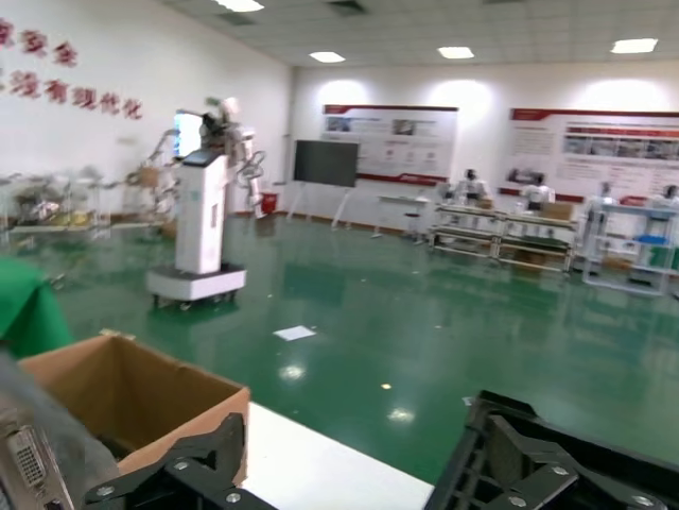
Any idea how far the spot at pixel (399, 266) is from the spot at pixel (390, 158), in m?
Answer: Just about 2.481m.
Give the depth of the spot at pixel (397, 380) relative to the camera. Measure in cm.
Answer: The spot at pixel (397, 380) sits about 238.5cm away.
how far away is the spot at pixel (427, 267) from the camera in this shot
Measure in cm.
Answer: It's about 533.2cm away.
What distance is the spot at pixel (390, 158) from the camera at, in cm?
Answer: Approximately 698.3cm.
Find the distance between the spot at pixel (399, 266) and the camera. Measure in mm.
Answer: It's roughly 5240mm from the lens.
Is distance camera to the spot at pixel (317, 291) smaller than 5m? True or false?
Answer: True
